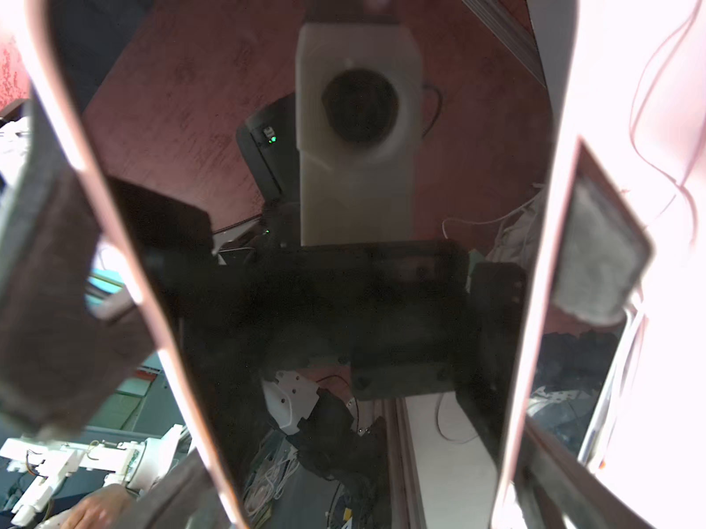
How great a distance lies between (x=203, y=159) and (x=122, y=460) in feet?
2.57

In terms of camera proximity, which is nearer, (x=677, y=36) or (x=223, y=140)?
(x=677, y=36)

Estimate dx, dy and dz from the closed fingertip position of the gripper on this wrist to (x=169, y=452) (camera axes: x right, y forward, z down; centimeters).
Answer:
(-51.9, 78.5, 44.4)

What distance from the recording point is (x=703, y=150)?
20.9cm

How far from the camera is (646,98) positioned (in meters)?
0.26

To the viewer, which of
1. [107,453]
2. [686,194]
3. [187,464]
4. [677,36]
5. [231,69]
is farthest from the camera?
[107,453]

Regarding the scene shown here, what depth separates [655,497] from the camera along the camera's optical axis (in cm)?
16.5

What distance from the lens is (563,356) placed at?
8.85 inches

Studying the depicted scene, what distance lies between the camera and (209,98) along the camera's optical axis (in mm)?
626

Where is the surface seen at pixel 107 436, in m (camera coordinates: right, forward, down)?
(-0.655, 0.849, 0.429)

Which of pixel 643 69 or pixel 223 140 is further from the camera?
pixel 223 140

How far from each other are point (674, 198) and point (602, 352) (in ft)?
0.42

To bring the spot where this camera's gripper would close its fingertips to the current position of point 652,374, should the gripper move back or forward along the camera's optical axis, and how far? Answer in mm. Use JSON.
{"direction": "forward", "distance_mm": 90}

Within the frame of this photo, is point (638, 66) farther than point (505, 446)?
Yes

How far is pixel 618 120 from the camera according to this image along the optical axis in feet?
0.89

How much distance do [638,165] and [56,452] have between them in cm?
114.7

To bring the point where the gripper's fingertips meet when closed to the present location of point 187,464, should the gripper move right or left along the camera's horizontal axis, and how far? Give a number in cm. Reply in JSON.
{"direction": "left", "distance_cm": 4.6}

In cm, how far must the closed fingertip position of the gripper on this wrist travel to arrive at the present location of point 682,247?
25.9

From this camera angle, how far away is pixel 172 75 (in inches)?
23.79

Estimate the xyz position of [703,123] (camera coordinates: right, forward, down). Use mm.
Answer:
(279, 216, -105)

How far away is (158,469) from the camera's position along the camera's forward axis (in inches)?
33.56

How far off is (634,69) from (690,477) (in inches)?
13.20

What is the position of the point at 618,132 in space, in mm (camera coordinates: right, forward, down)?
(257, 267, -119)

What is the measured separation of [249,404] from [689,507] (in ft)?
0.79

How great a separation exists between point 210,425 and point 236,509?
0.099ft

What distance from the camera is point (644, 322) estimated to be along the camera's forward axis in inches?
7.86

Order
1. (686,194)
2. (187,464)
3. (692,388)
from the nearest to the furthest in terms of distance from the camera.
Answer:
1. (187,464)
2. (692,388)
3. (686,194)
